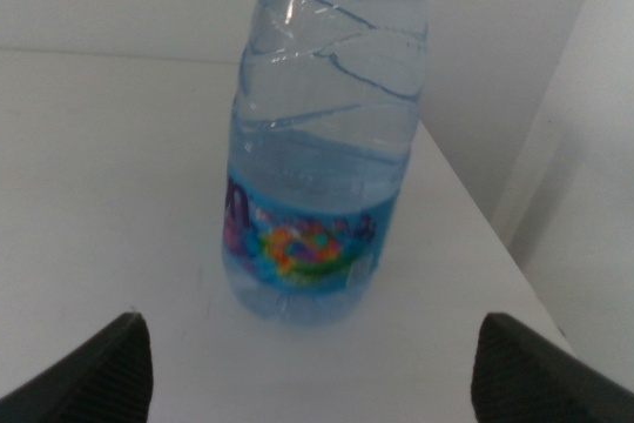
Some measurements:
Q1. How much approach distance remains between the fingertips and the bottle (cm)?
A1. 6.1 cm in the pointing direction.

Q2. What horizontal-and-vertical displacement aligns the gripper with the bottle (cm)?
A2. It needs 0.1 cm left and 0.3 cm up.

